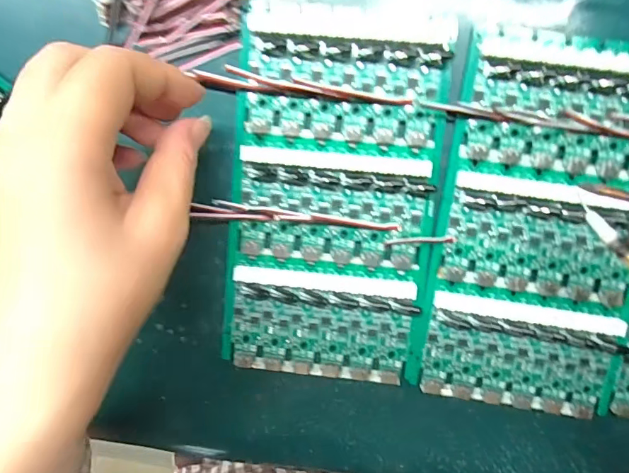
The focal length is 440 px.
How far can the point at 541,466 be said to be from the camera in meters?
0.243

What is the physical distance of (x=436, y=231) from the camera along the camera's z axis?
230 mm

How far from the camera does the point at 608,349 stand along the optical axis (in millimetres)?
229

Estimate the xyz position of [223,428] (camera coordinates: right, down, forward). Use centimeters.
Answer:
(-5.3, 11.2, 25.6)

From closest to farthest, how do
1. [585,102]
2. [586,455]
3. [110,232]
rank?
[110,232] < [585,102] < [586,455]

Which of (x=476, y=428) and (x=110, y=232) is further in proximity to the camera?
(x=476, y=428)

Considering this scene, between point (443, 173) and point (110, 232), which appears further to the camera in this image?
point (443, 173)

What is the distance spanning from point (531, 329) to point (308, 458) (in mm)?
144

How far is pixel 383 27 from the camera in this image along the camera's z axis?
0.218 meters

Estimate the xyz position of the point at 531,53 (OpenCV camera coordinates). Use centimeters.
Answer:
(10.4, -8.7, 21.1)

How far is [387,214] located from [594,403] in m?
0.152

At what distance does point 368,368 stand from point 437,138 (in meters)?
0.128

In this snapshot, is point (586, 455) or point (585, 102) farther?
point (586, 455)

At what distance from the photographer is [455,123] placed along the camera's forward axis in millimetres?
224

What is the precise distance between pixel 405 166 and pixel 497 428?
0.508ft

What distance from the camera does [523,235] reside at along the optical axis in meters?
0.227

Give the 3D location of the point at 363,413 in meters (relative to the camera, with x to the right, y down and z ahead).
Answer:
(0.028, 0.100, 0.247)

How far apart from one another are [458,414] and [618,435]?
0.086m

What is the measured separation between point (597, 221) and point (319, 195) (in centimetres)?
12.6

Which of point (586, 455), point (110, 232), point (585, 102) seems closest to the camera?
point (110, 232)

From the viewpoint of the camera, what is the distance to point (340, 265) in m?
0.236

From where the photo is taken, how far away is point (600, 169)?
220 millimetres

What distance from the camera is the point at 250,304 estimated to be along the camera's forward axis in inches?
9.55
